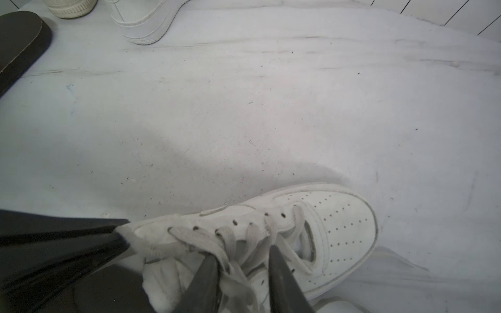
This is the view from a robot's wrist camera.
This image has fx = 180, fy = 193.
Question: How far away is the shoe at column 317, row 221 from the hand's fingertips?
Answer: Around 8.0 cm, I'd say.

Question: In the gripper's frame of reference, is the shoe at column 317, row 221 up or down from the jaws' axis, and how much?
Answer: The gripper should go 2.3 cm down.

